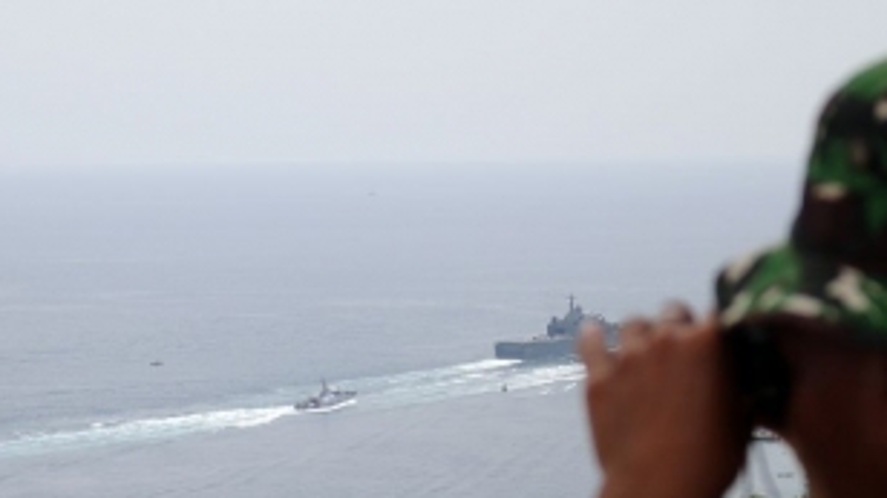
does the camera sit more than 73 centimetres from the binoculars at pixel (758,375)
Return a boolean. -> true
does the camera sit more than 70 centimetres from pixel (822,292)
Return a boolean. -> true
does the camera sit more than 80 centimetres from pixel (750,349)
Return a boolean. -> true
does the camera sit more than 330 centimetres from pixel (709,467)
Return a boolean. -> false
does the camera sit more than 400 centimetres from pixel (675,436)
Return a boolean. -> false
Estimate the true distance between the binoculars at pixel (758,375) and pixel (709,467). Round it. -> The real-world distance between the binoculars at pixel (758,375) and pixel (709,467) is approximately 6 centimetres.
